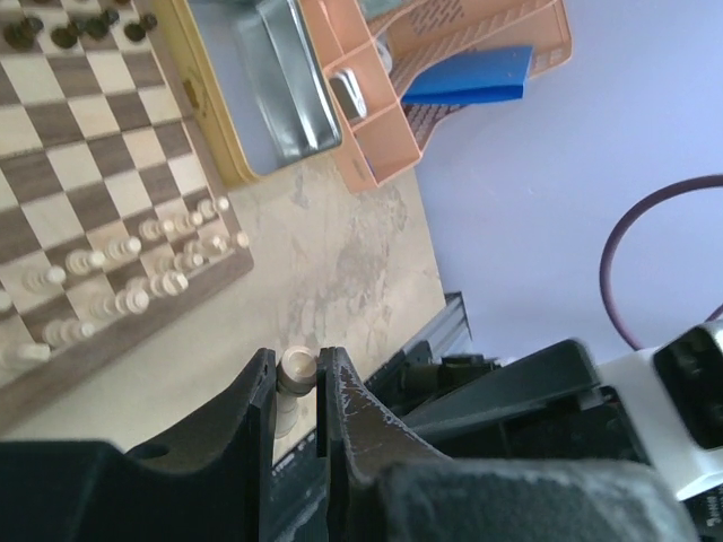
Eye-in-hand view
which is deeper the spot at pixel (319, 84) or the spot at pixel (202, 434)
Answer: My answer is the spot at pixel (319, 84).
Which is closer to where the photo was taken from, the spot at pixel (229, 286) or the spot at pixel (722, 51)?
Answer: The nearer one is the spot at pixel (229, 286).
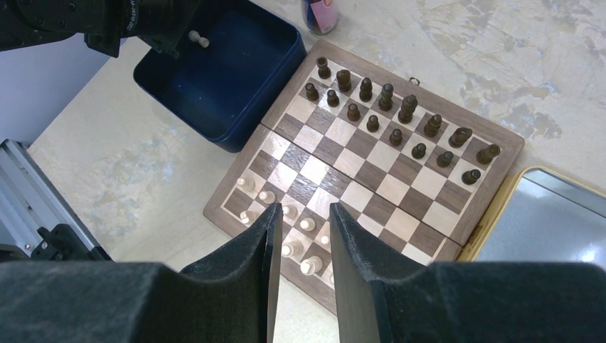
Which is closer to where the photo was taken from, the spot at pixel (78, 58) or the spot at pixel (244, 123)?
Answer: The nearer one is the spot at pixel (244, 123).
